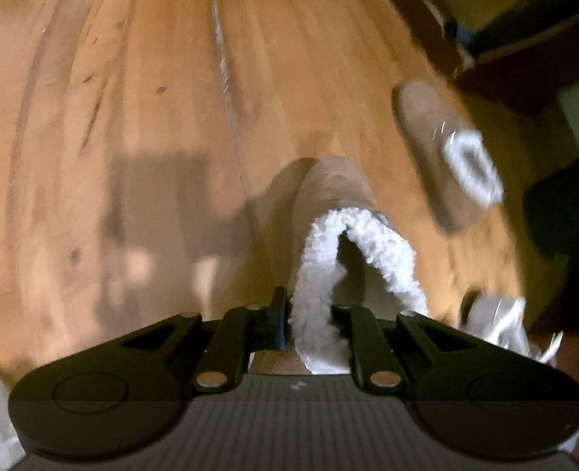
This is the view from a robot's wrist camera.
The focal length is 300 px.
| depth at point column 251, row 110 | 30.4cm |
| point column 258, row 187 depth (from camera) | 29.0cm |
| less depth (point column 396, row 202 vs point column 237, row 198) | point column 237, row 198 |
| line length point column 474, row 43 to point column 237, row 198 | 52.6cm |
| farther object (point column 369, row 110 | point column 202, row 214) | point column 369, row 110 |
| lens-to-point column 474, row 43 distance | 37.9cm |
